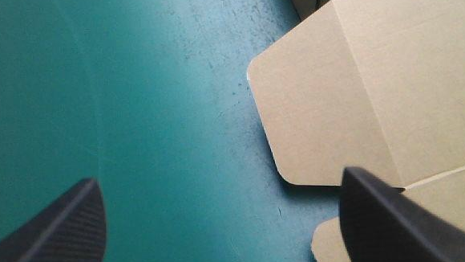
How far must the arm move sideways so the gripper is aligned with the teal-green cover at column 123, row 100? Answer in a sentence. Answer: With respect to the gripper tips, the lateral displacement of the teal-green cover at column 123, row 100 is 110 millimeters left.
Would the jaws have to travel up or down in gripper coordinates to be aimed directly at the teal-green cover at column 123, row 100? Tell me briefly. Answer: Shift down.
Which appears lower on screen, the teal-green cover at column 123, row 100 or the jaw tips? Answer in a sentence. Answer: The jaw tips are lower in the picture.
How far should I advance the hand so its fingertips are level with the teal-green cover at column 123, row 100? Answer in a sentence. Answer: Moving straight along its axis, the tool tip reaches the level of the teal-green cover at column 123, row 100 after 344 millimeters.
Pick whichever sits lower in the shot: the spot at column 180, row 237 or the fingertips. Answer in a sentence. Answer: In the shot, the spot at column 180, row 237 appears lower than the fingertips.
